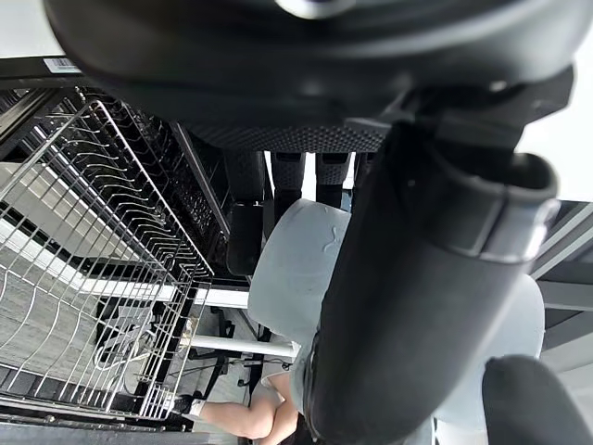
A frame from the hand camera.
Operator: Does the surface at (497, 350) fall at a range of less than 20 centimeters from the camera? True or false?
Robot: True
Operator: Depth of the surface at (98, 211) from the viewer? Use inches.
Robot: It's roughly 19.7 inches from the lens.
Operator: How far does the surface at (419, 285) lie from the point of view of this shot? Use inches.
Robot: About 1.8 inches.
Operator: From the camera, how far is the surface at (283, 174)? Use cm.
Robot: Estimated at 13.3 centimeters.
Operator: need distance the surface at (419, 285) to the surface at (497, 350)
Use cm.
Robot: About 8.7 centimeters, straight-line.
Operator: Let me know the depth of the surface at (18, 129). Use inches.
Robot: Roughly 11.2 inches.
